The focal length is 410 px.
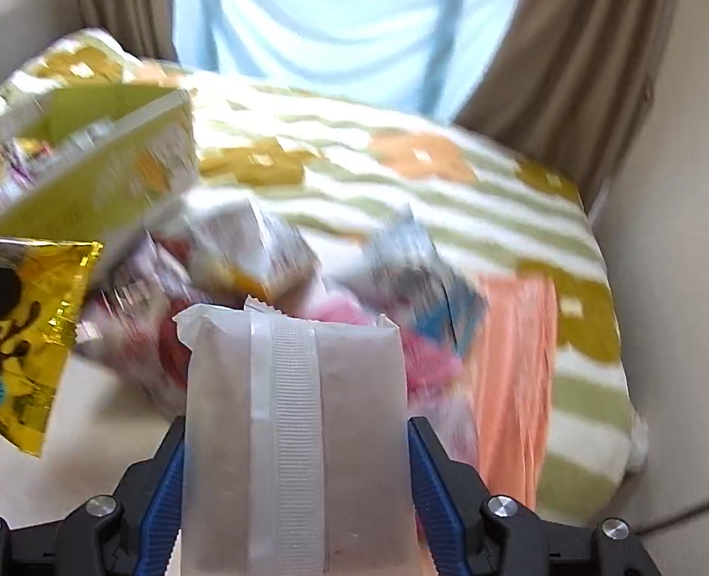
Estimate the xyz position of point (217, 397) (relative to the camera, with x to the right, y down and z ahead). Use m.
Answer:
(-0.035, 0.028, 0.100)

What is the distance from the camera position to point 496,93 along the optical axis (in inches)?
44.25

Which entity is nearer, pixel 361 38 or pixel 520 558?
pixel 520 558

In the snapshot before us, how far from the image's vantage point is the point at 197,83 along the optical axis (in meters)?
1.04

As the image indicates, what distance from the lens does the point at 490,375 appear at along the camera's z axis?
1.030 ft

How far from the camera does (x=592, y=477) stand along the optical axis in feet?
1.46

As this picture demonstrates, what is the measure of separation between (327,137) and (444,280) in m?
0.75

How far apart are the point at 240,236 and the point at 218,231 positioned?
0.70 inches

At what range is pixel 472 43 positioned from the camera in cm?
115.9

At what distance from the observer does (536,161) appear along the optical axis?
45.91 inches

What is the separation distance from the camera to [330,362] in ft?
0.36

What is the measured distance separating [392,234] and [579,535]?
0.27 m

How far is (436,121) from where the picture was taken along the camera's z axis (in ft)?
3.58

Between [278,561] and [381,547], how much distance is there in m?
0.03

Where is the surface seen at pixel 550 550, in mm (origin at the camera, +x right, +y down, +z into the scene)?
(42, 51, 64)

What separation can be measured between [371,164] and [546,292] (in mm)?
592

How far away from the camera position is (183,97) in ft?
1.05

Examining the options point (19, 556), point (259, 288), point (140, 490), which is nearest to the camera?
point (19, 556)

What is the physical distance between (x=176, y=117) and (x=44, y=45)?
130.7cm

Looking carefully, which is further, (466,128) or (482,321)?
(466,128)

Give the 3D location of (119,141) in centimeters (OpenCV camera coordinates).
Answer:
(-17.4, -11.6, 26.1)

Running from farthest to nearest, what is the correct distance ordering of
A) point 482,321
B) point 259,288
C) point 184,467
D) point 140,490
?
1. point 482,321
2. point 259,288
3. point 184,467
4. point 140,490

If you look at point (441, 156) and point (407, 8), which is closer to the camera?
point (441, 156)
